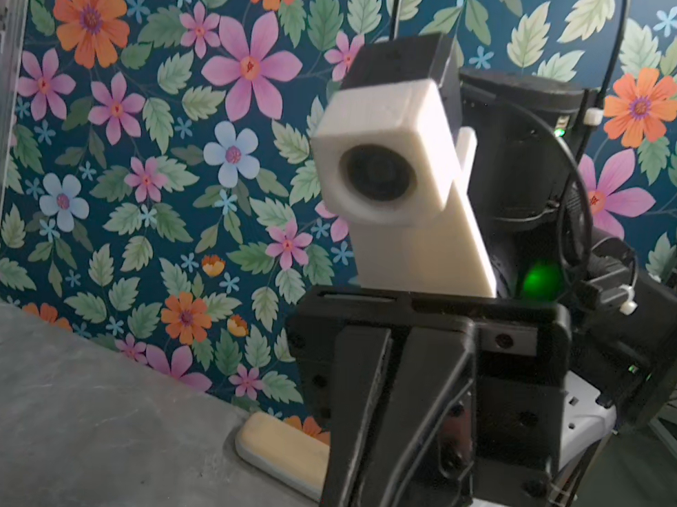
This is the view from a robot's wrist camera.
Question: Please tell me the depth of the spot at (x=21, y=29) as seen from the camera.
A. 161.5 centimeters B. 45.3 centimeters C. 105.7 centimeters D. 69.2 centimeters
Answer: D. 69.2 centimeters

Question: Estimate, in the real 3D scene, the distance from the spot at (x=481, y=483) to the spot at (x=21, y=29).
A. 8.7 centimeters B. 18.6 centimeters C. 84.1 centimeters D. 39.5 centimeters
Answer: C. 84.1 centimeters

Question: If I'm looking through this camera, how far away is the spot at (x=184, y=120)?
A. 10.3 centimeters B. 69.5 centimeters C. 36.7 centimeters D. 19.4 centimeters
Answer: B. 69.5 centimeters

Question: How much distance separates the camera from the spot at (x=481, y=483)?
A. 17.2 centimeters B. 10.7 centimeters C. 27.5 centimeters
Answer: A. 17.2 centimeters

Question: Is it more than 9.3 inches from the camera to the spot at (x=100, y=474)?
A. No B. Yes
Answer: B. Yes

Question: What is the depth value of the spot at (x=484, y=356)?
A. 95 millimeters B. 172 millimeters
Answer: B. 172 millimeters

